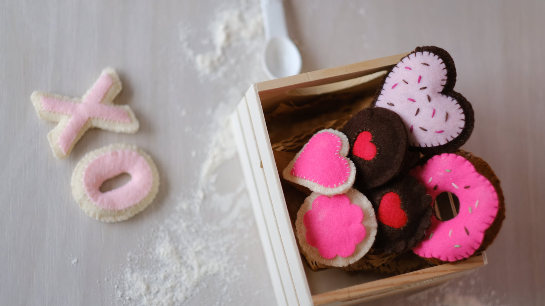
How far from point <149, 227> is the pink felt donut with sprinkles at <471, 209>? about 0.285 m
How far is the brown cookie with red heart at <376, 145> to point <450, 104>? about 0.063 m
Tell me if the pink felt donut with sprinkles at <471, 209> is beyond 0.18 m from the camera. Write 1 for yes and 0 for no. 1
How far away does the brown cookie with red heart at <376, 145> sit from the point where this was shot? about 0.295 m
I want to know how far point <107, 103> is from the camera. about 0.398 m
